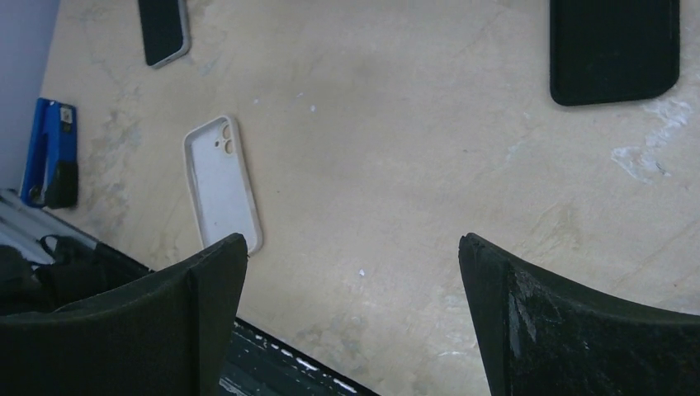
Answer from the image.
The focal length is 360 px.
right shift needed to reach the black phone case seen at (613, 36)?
Yep

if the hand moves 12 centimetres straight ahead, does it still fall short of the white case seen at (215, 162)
Yep

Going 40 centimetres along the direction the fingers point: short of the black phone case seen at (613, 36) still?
Nope

